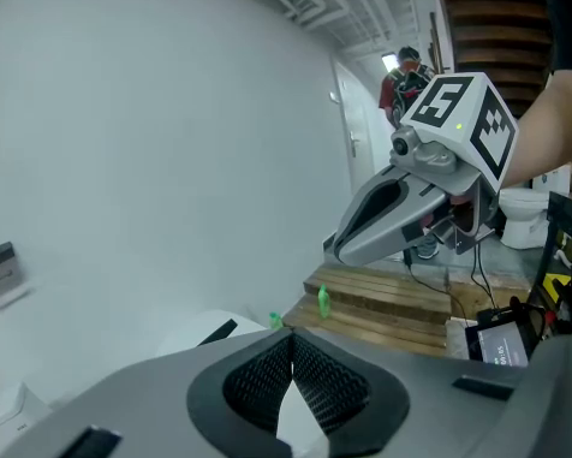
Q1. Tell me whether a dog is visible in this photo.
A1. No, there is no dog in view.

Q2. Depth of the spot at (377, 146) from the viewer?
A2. 121.1 inches

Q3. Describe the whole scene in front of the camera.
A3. A hand-held gripper with a white cube bearing black-and-white markers is held up on the right, beside a large plain wall. Behind it are wooden steps with green bottles near them, a white toilet and a person wearing a backpack. Dark, textured gripper fingers fill the bottom of the view.

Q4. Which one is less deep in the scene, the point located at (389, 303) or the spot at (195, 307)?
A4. the spot at (195, 307)

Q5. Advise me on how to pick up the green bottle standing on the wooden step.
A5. Grip it gently around the middle of its body and lift it straight up so it doesn't tip over.

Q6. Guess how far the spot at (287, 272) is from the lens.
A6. 50.6 inches

